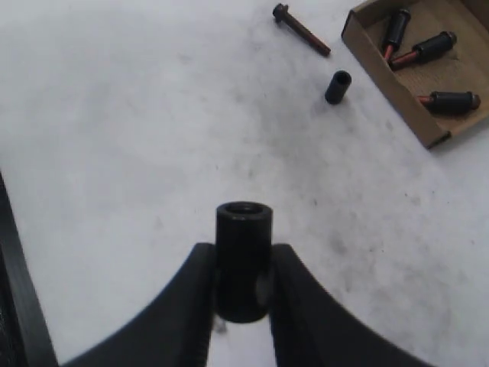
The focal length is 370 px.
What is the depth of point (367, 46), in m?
0.368
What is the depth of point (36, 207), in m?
0.345
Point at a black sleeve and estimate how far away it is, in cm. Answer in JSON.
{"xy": [242, 228], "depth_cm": 10.8}
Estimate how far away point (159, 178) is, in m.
0.355
